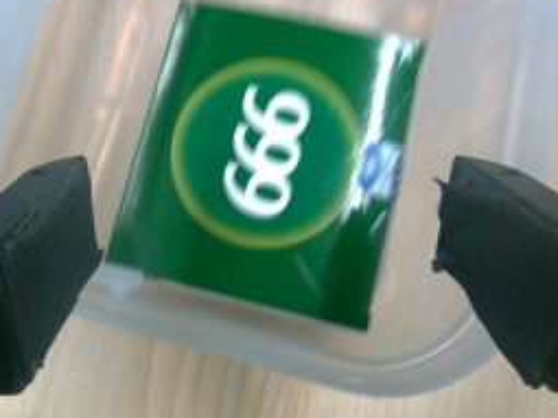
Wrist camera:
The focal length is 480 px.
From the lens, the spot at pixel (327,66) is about 143 mm away.
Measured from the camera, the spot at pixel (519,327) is 86 mm away.
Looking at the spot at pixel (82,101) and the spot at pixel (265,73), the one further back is the spot at pixel (82,101).
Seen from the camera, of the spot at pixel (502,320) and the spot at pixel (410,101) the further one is the spot at pixel (410,101).
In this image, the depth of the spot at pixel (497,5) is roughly 235 mm.
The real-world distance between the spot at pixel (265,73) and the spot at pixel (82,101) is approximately 121 mm.
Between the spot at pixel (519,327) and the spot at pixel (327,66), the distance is 89 mm.
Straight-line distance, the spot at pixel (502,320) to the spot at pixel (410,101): 74 mm.
